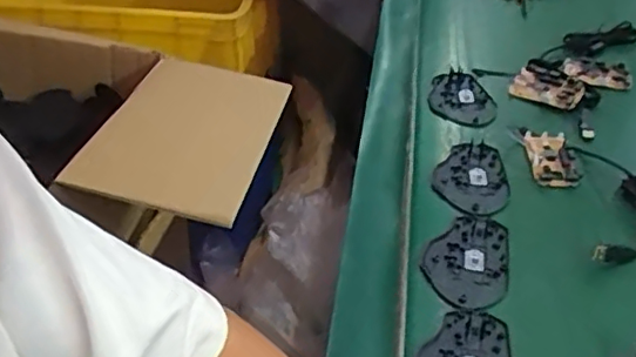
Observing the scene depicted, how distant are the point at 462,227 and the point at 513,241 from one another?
0.049 meters

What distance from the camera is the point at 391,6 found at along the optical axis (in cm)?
99.4

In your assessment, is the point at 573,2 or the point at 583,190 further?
the point at 573,2

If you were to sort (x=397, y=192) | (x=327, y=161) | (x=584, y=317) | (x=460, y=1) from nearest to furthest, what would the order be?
1. (x=584, y=317)
2. (x=397, y=192)
3. (x=460, y=1)
4. (x=327, y=161)

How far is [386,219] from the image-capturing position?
63.4 centimetres

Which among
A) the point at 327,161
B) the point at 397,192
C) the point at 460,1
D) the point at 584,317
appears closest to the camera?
the point at 584,317

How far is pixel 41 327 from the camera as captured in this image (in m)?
0.303

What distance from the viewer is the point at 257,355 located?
1.329ft

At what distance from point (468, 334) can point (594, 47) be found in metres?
0.573

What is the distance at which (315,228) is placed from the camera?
1117 mm

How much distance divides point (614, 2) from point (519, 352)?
853 millimetres

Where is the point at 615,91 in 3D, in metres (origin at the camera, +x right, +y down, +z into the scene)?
(0.382, -0.112, 0.849)

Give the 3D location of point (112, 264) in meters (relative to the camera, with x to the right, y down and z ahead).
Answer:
(-0.107, 0.045, 0.345)

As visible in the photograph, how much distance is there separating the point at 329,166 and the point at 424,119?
64.5 cm

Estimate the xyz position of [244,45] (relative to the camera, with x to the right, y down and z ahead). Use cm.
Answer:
(-14.0, -25.4, 125.8)

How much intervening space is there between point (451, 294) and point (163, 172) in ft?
1.585

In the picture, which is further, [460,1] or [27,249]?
[460,1]

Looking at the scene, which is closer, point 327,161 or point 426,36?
point 426,36

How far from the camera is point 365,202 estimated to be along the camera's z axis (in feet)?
2.132

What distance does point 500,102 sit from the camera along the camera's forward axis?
32.29 inches

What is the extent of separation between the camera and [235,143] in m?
0.910

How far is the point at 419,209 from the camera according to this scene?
2.114 feet

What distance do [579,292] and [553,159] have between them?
18.4 cm
